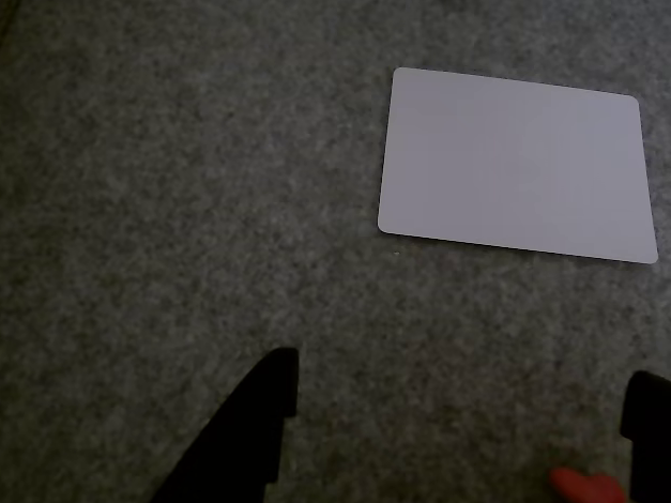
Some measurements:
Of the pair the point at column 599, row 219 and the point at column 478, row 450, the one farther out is the point at column 599, row 219.
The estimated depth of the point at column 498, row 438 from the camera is 22.3 cm.
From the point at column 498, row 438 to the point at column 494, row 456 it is 1.0 cm.
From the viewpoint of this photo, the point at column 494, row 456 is 22.0 cm away.
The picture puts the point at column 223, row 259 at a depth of 25.5 cm.
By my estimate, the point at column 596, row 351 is 23.7 cm from the camera.
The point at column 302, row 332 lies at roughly 24.1 cm from the camera.
